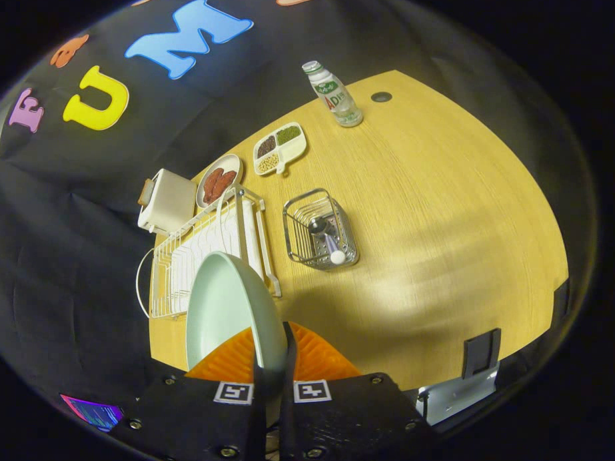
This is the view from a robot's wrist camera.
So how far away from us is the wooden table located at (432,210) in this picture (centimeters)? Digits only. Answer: 28.8
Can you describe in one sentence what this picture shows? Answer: A gripper with orange fingers holds a pale green dish over a light wooden table that has a white dish rack, a metal wire basket, a bottle, a divided tray of food and a plate of food on it, with colourful letters on the dark backdrop behind.
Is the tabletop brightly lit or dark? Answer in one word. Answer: Bright
